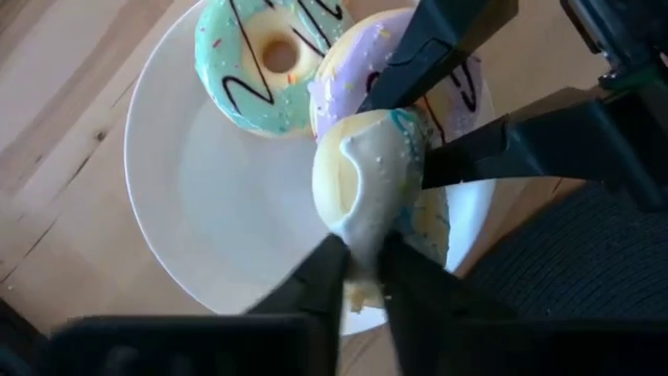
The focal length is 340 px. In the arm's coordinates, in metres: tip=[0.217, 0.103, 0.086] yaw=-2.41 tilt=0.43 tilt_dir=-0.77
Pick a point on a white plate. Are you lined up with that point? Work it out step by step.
White plate: pixel (219, 179)
Going straight down, the gripper lands at: (368, 250)
Gap right in the image ≈ -0.079 m
Gap up in the image ≈ 0.033 m
Image right, in the arm's axes = (cos(yaw), sin(yaw)) = (cos(-2.41), sin(-2.41)) = (-0.744, -0.668)
Image up, in the arm's axes = (-sin(yaw), cos(yaw)) = (0.668, -0.744)
Move = gap right × image right + gap up × image up = -0.079 × (-0.744, -0.668) + 0.033 × (0.668, -0.744) = (0.081, 0.028) m
Goal = tip + move = (0.217, 0.103) + (0.081, 0.028) = (0.298, 0.131) m
Distance to move = √(0.081² + 0.028²) = 0.086 m
Lined up (within 0.02 m)? 0.086 ≥ 0.02, so no
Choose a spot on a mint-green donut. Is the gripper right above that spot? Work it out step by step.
Mint-green donut: pixel (263, 102)
Going straight down, the gripper lands at: (368, 250)
Gap right in the image ≈ -0.044 m
Gap up in the image ≈ 0.063 m
Image right, in the arm's axes = (cos(yaw), sin(yaw)) = (cos(-2.41), sin(-2.41)) = (-0.744, -0.668)
Image up, in the arm's axes = (-sin(yaw), cos(yaw)) = (0.668, -0.744)
Move = gap right × image right + gap up × image up = -0.044 × (-0.744, -0.668) + 0.063 × (0.668, -0.744) = (0.075, -0.017) m
Goal = tip + move = (0.217, 0.103) + (0.075, -0.017) = (0.292, 0.086) m
Distance to move = √(0.075² + (-0.017)²) = 0.077 m
Lined up (within 0.02 m)? 0.077 ≥ 0.02, so no
